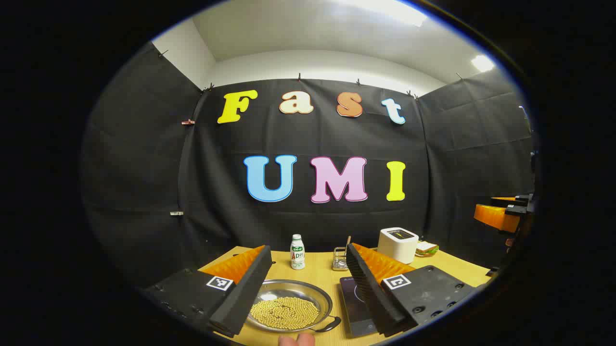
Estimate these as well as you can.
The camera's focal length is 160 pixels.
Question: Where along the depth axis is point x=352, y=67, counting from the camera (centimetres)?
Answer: 109.2 centimetres

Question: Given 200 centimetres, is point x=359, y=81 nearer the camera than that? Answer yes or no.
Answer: yes

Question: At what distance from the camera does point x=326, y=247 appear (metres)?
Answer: 0.879 metres

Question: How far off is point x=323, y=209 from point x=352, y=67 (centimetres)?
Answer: 148.5 centimetres

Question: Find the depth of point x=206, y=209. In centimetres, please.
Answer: 83.2 centimetres

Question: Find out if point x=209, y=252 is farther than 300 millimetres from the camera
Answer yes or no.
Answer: yes

